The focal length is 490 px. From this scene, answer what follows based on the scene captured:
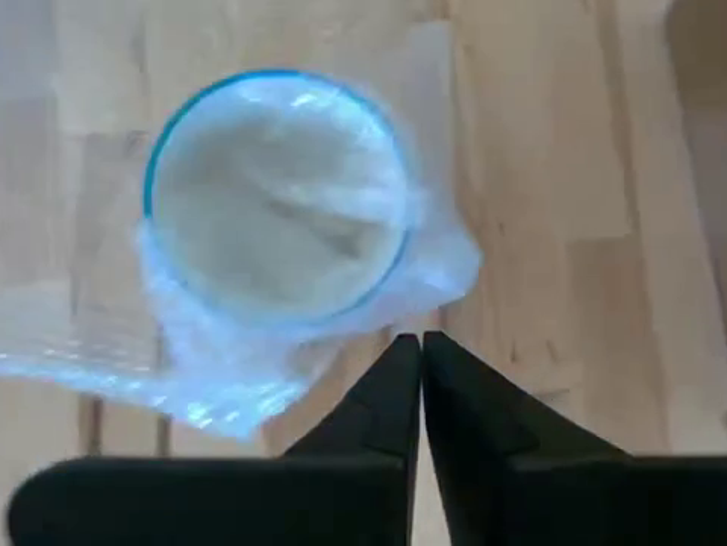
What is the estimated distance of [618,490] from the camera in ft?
0.121

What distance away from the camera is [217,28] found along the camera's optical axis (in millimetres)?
270

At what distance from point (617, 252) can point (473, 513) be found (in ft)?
0.835

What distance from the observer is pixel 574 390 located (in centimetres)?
27.2

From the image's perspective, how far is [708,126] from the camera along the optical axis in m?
0.263

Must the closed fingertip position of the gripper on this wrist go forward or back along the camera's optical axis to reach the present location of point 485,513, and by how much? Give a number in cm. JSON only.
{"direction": "back", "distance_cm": 4.3}

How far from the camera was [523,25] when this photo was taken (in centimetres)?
29.2

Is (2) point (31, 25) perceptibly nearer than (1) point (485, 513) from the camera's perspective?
No

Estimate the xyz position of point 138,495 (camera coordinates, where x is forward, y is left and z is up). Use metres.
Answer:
(0.034, 0.016, -0.015)

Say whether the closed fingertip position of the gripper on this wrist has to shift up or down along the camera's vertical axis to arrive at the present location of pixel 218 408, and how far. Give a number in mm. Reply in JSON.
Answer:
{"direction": "down", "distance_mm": 49}

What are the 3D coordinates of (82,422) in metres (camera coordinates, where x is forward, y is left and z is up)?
(0.242, 0.137, -0.073)

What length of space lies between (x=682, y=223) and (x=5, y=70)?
38.4 centimetres

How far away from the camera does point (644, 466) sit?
0.035m

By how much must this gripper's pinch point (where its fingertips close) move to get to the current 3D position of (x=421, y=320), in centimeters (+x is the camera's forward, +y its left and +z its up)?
(15.7, -1.7, -0.7)

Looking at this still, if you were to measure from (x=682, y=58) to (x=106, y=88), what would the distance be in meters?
0.324

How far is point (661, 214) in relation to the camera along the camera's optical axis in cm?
28.8

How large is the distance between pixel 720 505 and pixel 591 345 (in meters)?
0.264

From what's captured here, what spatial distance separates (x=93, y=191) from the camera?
10.01 inches

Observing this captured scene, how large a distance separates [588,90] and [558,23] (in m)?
0.045

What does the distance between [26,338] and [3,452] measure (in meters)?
0.054

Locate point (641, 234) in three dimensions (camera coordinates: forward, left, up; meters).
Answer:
(0.286, -0.165, 0.023)

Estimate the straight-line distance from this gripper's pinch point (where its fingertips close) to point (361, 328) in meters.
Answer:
0.153

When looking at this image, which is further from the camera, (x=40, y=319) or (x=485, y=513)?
(x=40, y=319)

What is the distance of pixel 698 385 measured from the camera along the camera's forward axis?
11.02 inches

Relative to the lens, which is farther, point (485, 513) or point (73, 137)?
point (73, 137)
